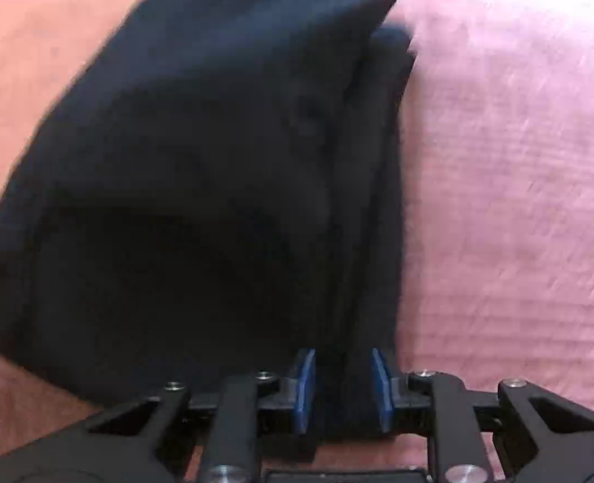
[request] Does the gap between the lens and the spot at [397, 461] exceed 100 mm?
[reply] yes
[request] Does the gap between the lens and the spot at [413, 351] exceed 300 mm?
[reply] no
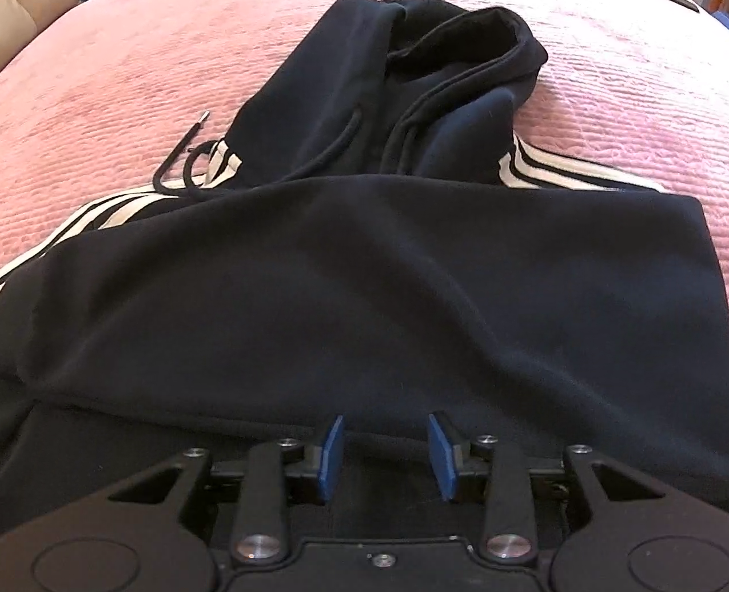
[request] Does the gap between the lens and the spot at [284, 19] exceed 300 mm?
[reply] yes
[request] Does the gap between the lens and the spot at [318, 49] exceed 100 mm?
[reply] yes
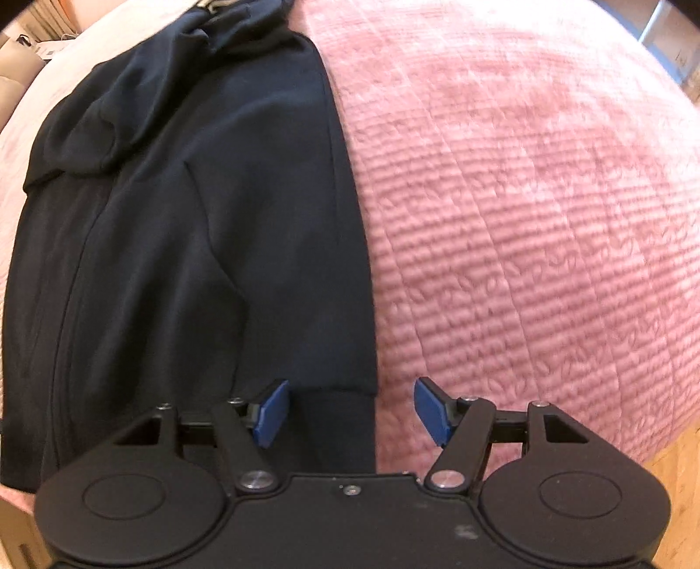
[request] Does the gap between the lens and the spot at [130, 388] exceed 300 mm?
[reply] no
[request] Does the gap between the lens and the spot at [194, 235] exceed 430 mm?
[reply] no
